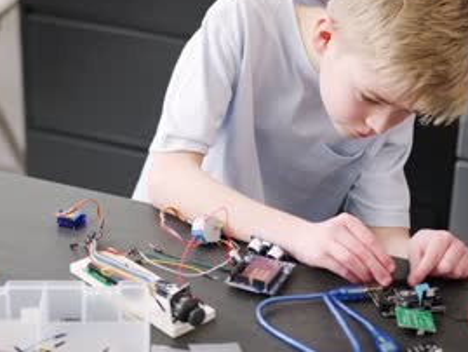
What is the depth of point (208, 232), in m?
1.350
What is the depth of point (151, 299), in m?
1.185
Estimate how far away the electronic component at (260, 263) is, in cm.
128.2
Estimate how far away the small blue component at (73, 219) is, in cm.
136.5
